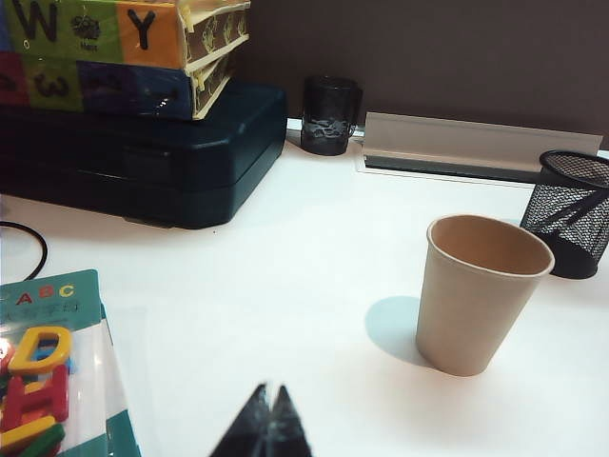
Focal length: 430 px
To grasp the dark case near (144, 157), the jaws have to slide left.
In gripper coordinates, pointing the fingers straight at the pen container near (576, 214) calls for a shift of 0.244 m right and 0.098 m down.
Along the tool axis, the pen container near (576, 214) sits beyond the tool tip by 0.286 m.
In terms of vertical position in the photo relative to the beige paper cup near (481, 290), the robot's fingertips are further down.
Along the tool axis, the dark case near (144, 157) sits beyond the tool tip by 0.309 m.
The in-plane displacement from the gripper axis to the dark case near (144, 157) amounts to 0.146 m left and 0.054 m down.
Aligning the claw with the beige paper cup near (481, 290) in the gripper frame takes 0.106 m right and 0.075 m down.
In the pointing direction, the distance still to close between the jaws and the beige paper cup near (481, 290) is 0.141 m.
